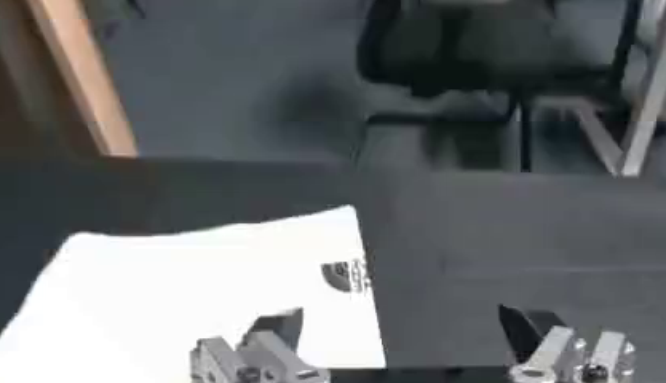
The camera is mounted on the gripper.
**Question:** Compute the depth of the small dark logo located at (340, 276) in camera coordinates.
A: 0.304 m B: 0.454 m
**Answer:** A

**Question:** For the log: distance between the shirt located at (186, 299) and the small dark logo located at (340, 276)?
A: 0.088 m B: 0.027 m C: 0.015 m D: 0.049 m
**Answer:** A

**Question:** how much deeper in the frame is pixel (366, 134) than the shirt located at (186, 299)
A: 0.827 m B: 1.674 m
**Answer:** B

